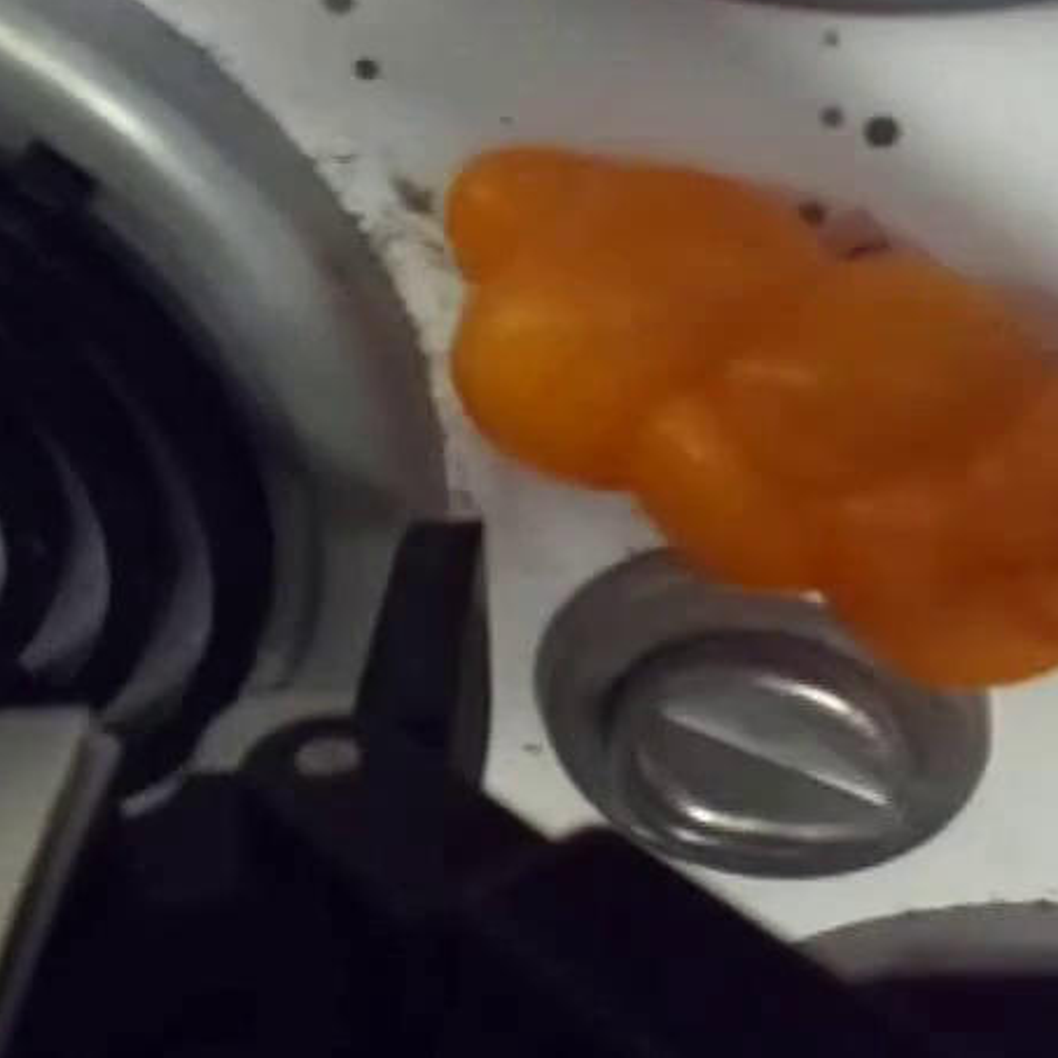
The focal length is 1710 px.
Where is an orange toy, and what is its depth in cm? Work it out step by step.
Location: (860, 444)
Edge pixels: (719, 577), (880, 255)
Size in pixels = √((880 − 719)² + (577 − 255)²) = 360 px
True size ≈ 3.5 cm
Depth = focal length × true size ÷ size in pixels = 1710 × 3.5 ÷ 360 = 16.6 cm
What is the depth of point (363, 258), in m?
0.176
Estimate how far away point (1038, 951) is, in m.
0.223
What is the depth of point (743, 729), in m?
0.197
